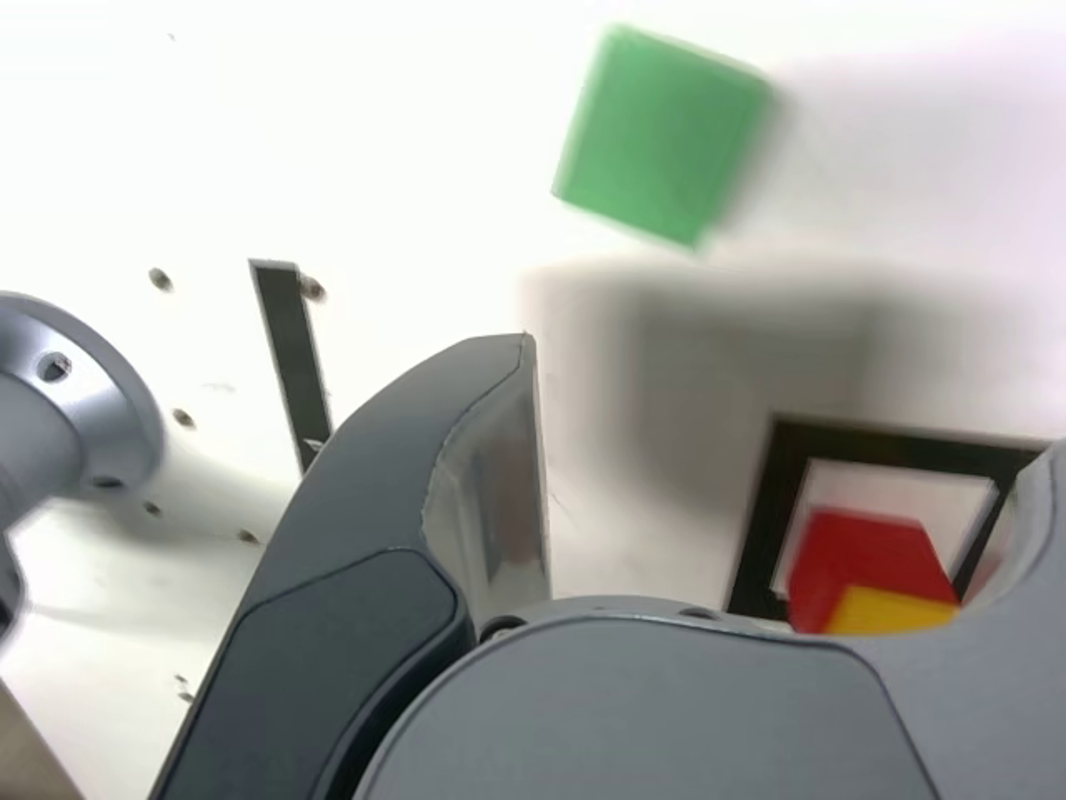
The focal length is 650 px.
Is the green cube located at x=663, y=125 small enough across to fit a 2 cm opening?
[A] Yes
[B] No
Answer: B
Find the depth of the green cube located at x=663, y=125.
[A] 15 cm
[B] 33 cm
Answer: A
